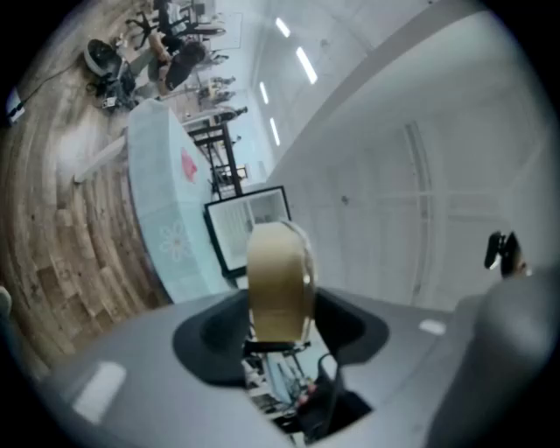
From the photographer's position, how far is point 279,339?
8.8 centimetres

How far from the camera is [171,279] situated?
0.408 m

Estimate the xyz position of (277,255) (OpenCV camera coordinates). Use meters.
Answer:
(-0.002, 0.023, 0.091)

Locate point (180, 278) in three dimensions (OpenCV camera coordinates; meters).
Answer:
(-0.391, 0.215, 0.419)

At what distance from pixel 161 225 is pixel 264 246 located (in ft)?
1.679

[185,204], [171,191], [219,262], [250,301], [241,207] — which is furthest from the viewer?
[241,207]

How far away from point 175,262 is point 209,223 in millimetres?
285

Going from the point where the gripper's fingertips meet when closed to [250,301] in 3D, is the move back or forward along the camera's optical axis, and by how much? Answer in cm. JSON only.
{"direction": "back", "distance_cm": 2.6}

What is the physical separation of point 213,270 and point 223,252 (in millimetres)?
135

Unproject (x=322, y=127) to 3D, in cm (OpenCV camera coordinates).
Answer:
(52.5, -123.0, 141.6)

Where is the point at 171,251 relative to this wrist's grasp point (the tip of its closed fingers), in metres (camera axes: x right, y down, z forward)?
(-0.417, 0.050, 0.291)

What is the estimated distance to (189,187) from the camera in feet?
1.754

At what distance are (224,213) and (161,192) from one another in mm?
483

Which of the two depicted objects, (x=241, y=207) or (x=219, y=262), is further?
(x=241, y=207)

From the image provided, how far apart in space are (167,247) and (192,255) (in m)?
0.104

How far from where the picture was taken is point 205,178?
0.871 metres

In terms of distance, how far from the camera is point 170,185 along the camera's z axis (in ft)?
1.256

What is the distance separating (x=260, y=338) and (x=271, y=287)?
5.1 cm

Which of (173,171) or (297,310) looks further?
(173,171)

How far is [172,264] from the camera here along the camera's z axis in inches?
15.99

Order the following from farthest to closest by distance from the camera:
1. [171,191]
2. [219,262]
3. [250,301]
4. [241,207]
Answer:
[241,207], [219,262], [171,191], [250,301]

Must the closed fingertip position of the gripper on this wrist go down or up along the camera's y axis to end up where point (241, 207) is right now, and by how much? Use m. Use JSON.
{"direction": "up", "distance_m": 0.163}

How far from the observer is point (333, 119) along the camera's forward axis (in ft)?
4.135

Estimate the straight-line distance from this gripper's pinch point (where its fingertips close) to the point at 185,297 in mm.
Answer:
570

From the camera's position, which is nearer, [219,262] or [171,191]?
[171,191]

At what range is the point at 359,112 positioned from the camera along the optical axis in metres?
1.110

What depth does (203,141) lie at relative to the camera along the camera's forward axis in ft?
3.746
